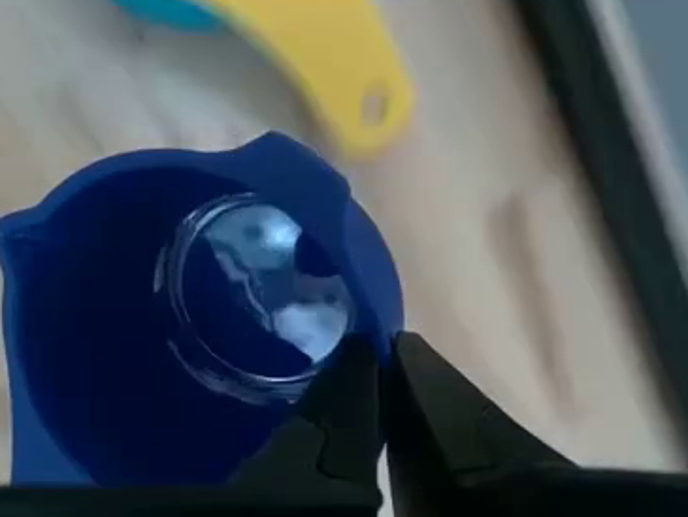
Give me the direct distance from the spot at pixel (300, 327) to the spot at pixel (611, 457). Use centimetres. Just about 19.2 centimetres.
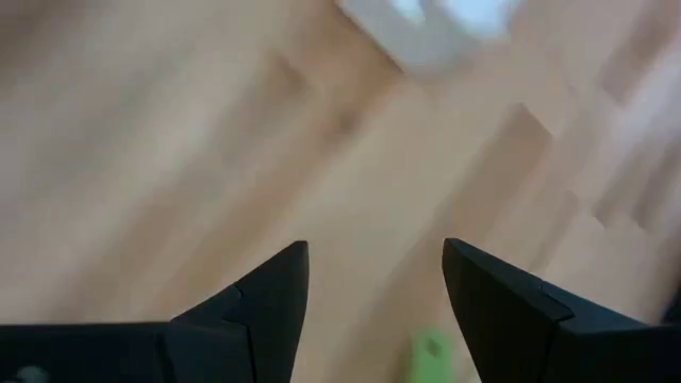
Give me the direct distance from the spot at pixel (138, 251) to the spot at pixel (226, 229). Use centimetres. Just about 5.6 centimetres.
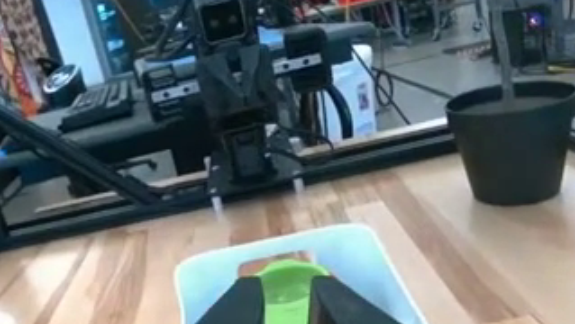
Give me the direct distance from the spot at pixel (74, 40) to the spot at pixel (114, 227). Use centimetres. Just about 416.0 centimetres.
